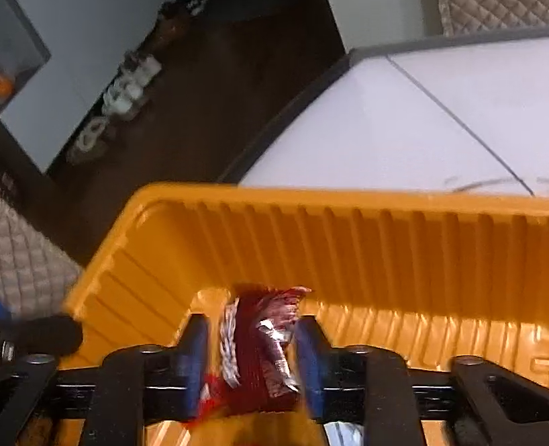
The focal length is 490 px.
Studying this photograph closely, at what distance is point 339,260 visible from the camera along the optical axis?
0.847 ft

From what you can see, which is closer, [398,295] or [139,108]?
[398,295]

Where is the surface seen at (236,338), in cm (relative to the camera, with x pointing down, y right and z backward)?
(3.2, -1.0, -13.7)

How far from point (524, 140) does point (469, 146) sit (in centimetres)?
4.0

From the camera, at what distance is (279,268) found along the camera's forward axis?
28.3 centimetres

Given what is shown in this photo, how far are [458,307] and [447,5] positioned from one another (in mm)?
866

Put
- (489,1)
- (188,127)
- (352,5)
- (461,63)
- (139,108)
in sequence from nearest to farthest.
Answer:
(461,63) < (489,1) < (352,5) < (188,127) < (139,108)

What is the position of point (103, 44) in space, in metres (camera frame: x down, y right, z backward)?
(-0.856, -0.817, -2.211)

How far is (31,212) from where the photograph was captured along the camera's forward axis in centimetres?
191.8

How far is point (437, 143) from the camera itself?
0.339 metres

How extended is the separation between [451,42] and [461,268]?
0.271 meters

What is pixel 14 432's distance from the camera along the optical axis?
62 millimetres

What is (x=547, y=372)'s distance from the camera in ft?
0.682

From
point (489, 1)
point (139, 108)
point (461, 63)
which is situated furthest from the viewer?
point (139, 108)

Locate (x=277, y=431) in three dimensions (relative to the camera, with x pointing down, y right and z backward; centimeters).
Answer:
(10.6, 0.2, -24.1)

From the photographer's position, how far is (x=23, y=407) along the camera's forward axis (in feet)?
0.228

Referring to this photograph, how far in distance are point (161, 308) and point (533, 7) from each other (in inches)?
37.46

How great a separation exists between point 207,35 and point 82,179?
1037 millimetres

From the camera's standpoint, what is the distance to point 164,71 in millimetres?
2347

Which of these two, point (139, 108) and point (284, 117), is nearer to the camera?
point (284, 117)

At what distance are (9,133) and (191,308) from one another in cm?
179.1

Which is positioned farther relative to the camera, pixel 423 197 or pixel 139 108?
pixel 139 108

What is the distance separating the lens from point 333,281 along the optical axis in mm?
270
